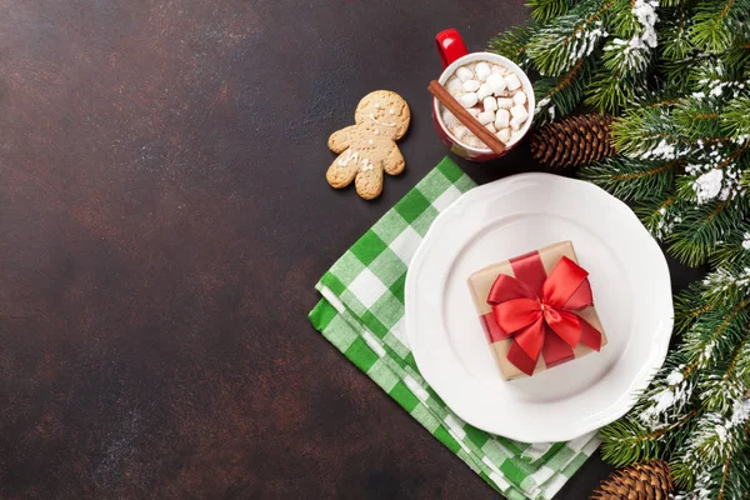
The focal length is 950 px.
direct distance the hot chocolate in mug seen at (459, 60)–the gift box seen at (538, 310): 23.9 centimetres
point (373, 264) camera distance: 93.5 centimetres
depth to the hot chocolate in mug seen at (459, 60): 86.9 centimetres
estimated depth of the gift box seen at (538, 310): 86.8 centimetres
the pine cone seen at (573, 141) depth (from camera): 88.9 centimetres
